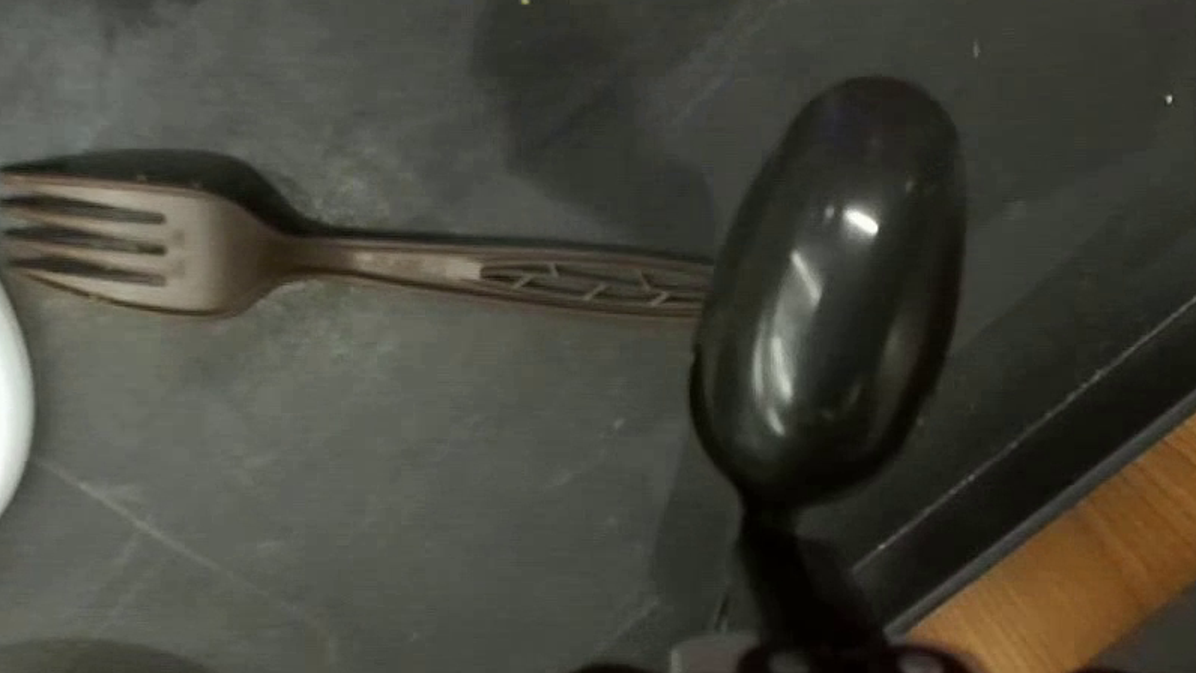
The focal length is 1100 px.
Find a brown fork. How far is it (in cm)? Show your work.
Pixel: (155, 247)
Edge pixels: (17, 227), (656, 318)
Size in pixels = √((656 - 17)² + (318 - 227)²) = 645 px
True size ≈ 13.0 cm
Distance from the camera = focal length · true size / size in pixels = 1100 · 13.0 / 645 = 22.2 cm
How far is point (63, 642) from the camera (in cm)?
26.3
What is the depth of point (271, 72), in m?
0.21
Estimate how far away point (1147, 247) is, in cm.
24.3
